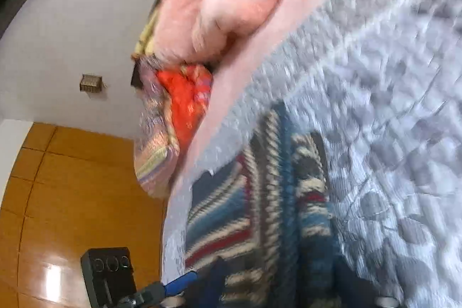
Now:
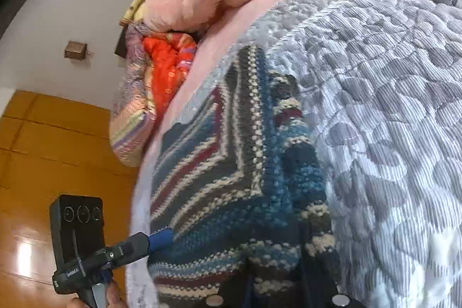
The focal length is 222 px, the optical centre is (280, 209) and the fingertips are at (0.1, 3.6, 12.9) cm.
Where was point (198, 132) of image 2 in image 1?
[229, 206]
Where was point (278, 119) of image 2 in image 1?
[298, 205]
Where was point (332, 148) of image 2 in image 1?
[364, 222]
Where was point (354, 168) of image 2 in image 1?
[386, 246]
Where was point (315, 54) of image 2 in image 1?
[339, 105]
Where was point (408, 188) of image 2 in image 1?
[435, 266]
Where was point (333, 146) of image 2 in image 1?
[365, 220]
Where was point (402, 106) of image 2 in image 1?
[432, 177]
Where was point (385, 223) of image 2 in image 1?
[410, 300]
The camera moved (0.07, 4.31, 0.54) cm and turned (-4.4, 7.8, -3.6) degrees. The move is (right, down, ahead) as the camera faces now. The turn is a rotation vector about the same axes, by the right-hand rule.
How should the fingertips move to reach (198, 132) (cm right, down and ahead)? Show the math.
Same point in image 1: (229, 206)
Lens distortion: too large to triangulate
Depth by eye ≈ 19.5 cm
Right of the camera ≈ -8.0 cm
Down from the camera ≈ -7.4 cm
Offset = (right, down, depth) - fingertips = (-8.0, -7.4, 19.5) - (0.1, 3.6, 12.9) = (-8.1, -11.0, 6.6) cm
Is that point where the fingertips would close? no
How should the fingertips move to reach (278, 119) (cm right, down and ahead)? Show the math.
Same point in image 1: (298, 205)
Lens distortion: small
With the camera's turn undone = (298, 205) rotated by (4.4, -7.8, 3.6) degrees = (268, 188)
Shift in y = 188 - 119 = 69 px
Pixels from centre = 188 - 209 = -21 px
Depth = (focal length × move down - pixels from centre × move ahead) / shift = (222 × 4.31 - (-21) × 0.54) / 69 = (956.82 - (-11.34)) / 69 = 968.16 / 69 = 14.0 cm
Right of the camera ≈ -0.1 cm
Down from the camera ≈ -6.0 cm
Offset = (right, down, depth) - fingertips = (-0.1, -6.0, 14.0) - (0.1, 3.6, 12.9) = (-0.2, -9.6, 1.1) cm
Is that point where the fingertips would close? no
